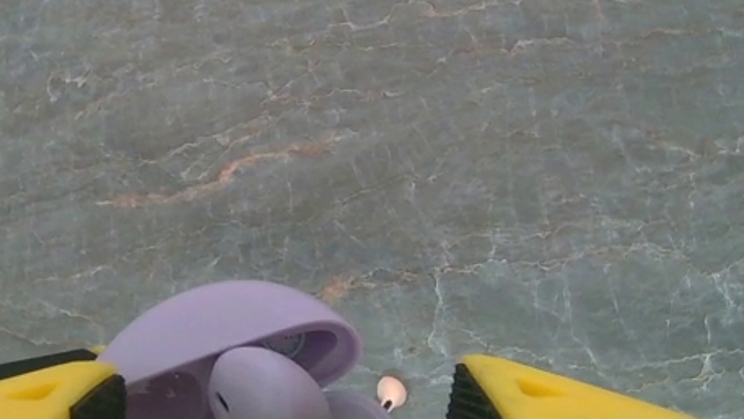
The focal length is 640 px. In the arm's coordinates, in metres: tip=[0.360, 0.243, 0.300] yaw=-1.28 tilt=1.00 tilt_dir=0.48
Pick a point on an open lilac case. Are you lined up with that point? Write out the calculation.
Open lilac case: at (223, 330)
Going straight down, the gripper lands at: (286, 387)
Offset right in the picture ≈ -0.008 m
Offset up in the picture ≈ 0.008 m
Picture right, in the arm's axes = (cos(yaw), sin(yaw)) = (cos(-1.28), sin(-1.28)) = (0.287, -0.958)
Picture up, in the arm's axes = (-sin(yaw), cos(yaw)) = (0.958, 0.287)
Move = offset right * picture right + offset up * picture up = -0.008 * (0.287, -0.958) + 0.008 * (0.958, 0.287) = (0.005, 0.010) m
Goal = tip + move = (0.360, 0.243) + (0.005, 0.010) = (0.365, 0.253) m
Length of the move = sqrt(0.005^2 + 0.010^2) = 0.011 m
Lined up (within 0.02 m)? 0.011 < 0.02, so yes
